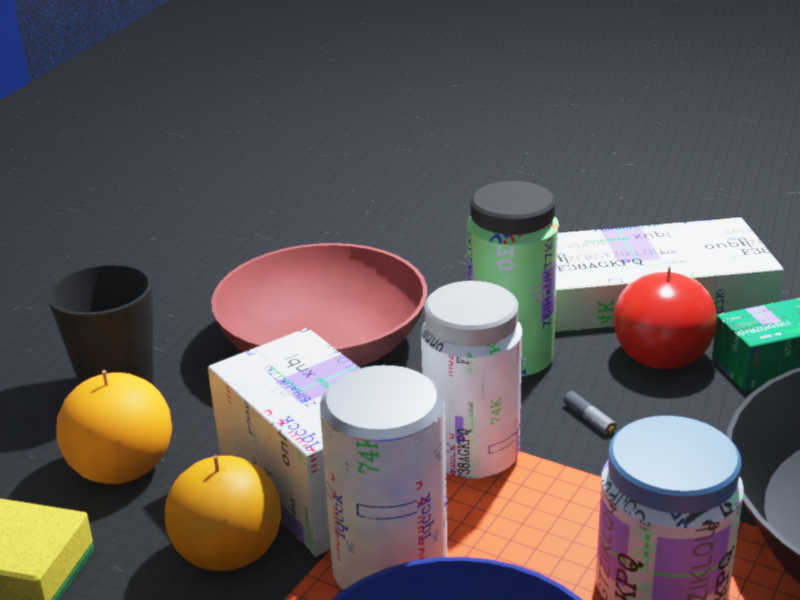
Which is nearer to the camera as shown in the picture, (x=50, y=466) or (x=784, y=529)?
(x=784, y=529)

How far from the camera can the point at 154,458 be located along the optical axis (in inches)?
30.14

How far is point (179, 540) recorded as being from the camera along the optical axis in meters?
0.68

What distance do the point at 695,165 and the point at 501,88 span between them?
286 mm

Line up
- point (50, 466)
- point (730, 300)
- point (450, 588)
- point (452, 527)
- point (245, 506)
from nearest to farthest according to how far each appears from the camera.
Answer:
point (450, 588) < point (245, 506) < point (452, 527) < point (50, 466) < point (730, 300)

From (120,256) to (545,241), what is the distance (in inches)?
16.39

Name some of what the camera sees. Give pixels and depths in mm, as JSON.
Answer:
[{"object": "cup", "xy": [107, 330], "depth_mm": 813}, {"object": "jar", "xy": [668, 512], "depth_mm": 611}]

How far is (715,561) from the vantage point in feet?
2.06

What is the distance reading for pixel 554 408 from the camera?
837 mm

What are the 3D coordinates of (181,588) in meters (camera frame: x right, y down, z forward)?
(-0.126, 0.166, 0.697)

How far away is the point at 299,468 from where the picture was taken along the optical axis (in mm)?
687

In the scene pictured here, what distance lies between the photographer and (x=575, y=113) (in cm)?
130.6

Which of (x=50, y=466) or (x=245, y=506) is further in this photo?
(x=50, y=466)

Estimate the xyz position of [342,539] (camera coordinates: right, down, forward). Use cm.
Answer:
(-3.1, 13.0, 65.9)

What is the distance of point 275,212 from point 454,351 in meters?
0.44

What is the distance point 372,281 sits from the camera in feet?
3.13

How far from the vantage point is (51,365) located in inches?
35.70

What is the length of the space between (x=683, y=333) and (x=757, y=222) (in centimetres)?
27.8
